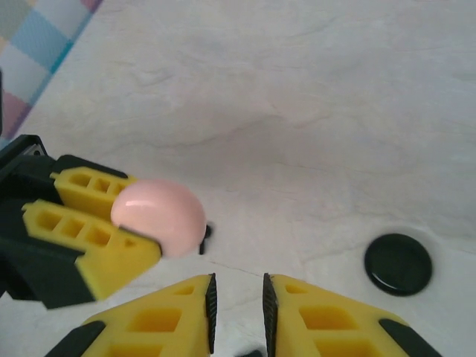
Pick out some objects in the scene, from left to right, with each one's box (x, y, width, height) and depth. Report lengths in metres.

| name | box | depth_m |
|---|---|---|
| pastel checkered cloth | [0, 0, 102, 138] | 0.618 |
| small black object | [199, 224, 14, 31] | 0.322 |
| black round lid | [364, 234, 69, 62] | 0.227 |

